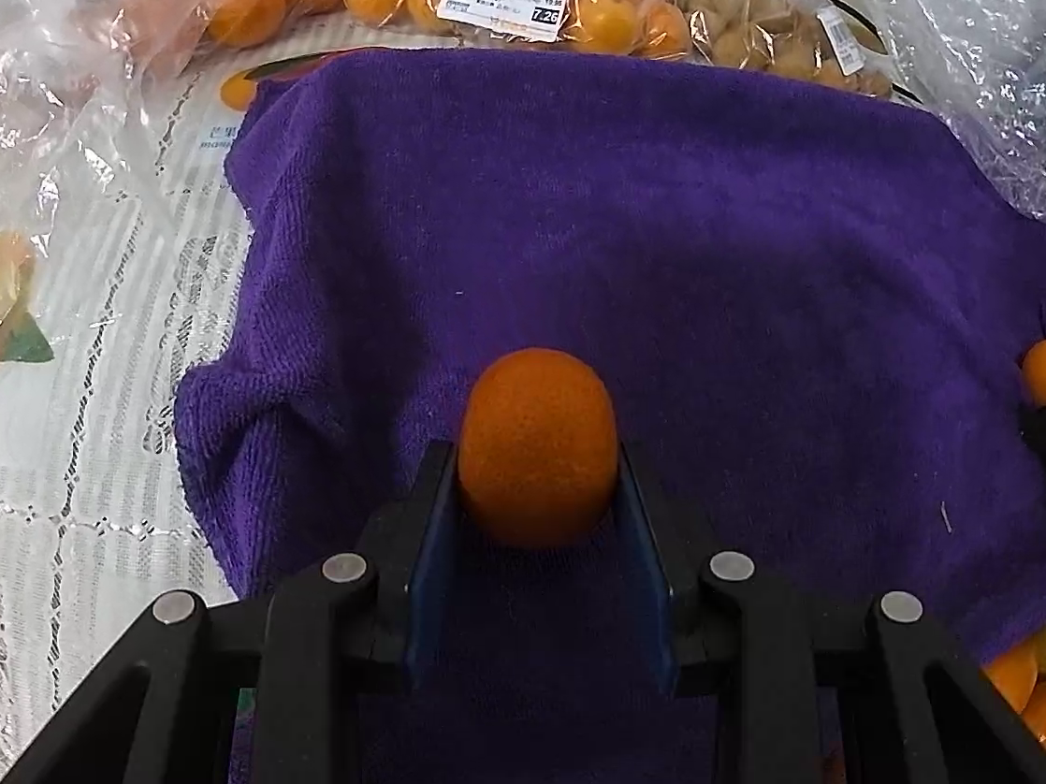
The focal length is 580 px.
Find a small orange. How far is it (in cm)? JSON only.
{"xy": [536, 450], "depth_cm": 10.3}
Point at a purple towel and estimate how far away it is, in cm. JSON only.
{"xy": [806, 302], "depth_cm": 17.9}
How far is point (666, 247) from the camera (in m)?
0.184
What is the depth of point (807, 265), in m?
0.189
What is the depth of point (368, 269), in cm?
15.3
